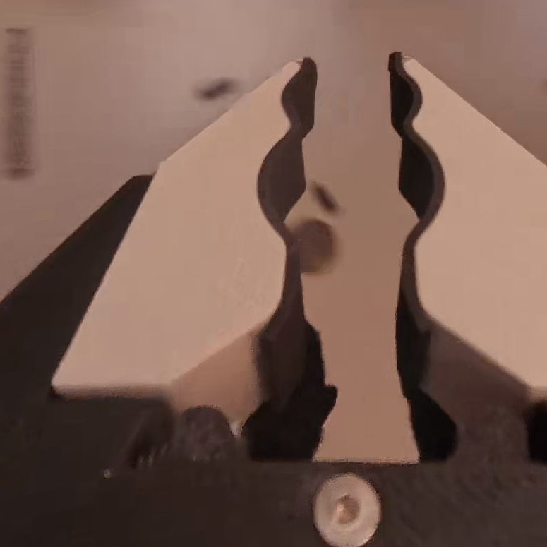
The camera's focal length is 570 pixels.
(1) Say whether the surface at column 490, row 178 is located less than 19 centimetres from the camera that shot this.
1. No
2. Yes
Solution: 2
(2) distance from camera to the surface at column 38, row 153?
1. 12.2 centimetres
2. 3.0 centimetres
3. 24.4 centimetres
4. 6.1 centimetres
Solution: 3
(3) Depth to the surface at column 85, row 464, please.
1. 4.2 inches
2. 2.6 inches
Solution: 2
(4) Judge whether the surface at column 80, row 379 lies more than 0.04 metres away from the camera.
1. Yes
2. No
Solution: 1
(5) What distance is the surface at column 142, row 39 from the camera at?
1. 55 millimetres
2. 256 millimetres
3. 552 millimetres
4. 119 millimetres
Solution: 2
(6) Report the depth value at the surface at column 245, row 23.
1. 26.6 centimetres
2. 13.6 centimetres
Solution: 1
